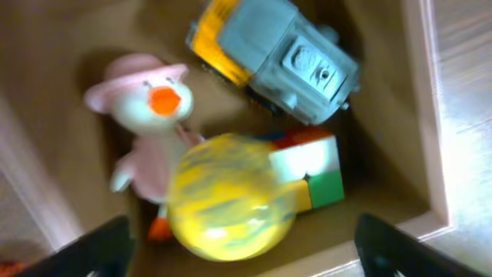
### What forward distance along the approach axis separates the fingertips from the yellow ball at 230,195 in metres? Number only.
0.030

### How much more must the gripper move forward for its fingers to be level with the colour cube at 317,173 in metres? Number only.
0.071

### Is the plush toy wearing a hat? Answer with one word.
Yes

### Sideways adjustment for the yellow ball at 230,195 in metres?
left: 0.008

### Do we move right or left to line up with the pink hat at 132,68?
left

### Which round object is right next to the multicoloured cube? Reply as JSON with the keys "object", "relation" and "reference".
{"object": "yellow ball", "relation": "next to", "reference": "multicoloured cube"}

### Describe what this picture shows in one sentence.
A blurry view from above shows a box holding a plush bird, a grey and yellow toy vehicle, a yellow ball and a multicoloured cube.

